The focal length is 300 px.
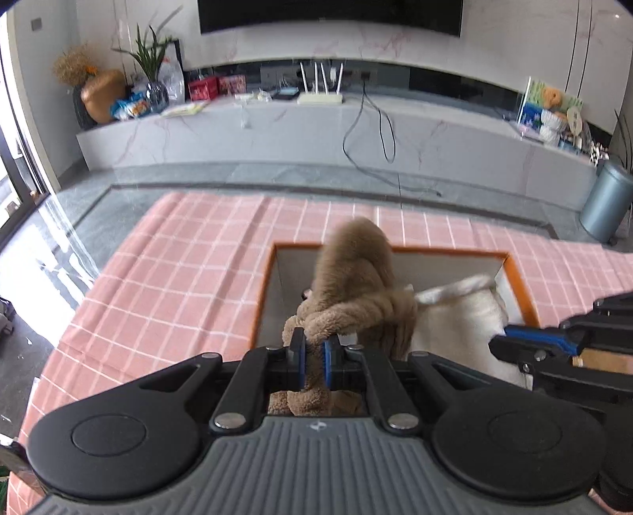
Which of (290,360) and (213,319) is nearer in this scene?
(290,360)

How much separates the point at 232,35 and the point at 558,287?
1647 millimetres

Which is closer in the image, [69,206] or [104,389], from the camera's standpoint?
[104,389]

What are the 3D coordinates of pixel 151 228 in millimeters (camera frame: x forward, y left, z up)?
(437, 279, 60)

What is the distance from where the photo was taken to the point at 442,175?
49.92 inches

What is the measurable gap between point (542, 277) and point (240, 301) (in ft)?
1.44

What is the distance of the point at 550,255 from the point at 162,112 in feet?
5.60

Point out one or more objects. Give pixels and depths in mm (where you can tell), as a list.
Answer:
- pink checked cloth (178, 269): 375 mm
- orange-rimmed white box (519, 294): 208 mm
- blue-grey bin (605, 202)
- long marble TV bench (317, 131): 1233 mm

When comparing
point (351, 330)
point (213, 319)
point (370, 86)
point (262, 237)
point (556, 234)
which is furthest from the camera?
point (370, 86)

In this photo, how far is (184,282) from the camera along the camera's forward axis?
0.36m

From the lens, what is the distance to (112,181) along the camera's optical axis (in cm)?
141.6

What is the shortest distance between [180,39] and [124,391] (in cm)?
180.1

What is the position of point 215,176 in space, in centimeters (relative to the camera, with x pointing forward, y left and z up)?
(134.1, 50.0, 43.1)

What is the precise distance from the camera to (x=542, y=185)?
114.2 centimetres

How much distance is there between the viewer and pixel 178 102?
1.35 meters

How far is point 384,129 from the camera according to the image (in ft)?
3.84

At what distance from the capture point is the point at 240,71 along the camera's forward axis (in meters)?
1.28

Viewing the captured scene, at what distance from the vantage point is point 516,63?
94.8 cm
